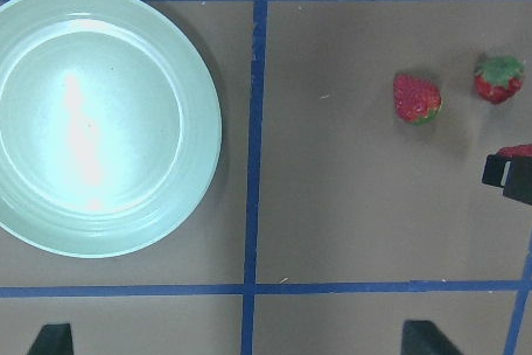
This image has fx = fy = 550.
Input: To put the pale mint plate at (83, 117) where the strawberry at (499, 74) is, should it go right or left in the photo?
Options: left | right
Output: right
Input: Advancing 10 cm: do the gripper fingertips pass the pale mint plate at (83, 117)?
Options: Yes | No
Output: No
